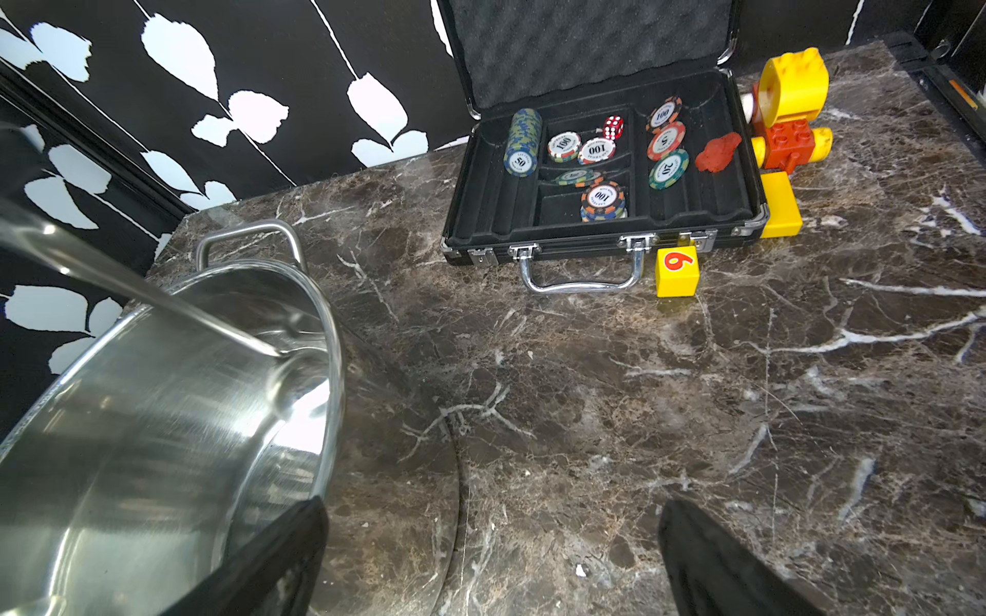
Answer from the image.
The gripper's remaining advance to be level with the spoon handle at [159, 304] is 14.0 cm.
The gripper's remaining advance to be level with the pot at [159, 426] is 13.8 cm.
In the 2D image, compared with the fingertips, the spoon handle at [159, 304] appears higher.
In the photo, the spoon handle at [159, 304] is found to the left of the gripper.
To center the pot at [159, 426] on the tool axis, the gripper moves 25.6 cm to the left and 10.2 cm down.
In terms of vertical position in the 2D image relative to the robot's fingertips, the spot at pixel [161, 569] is further down.
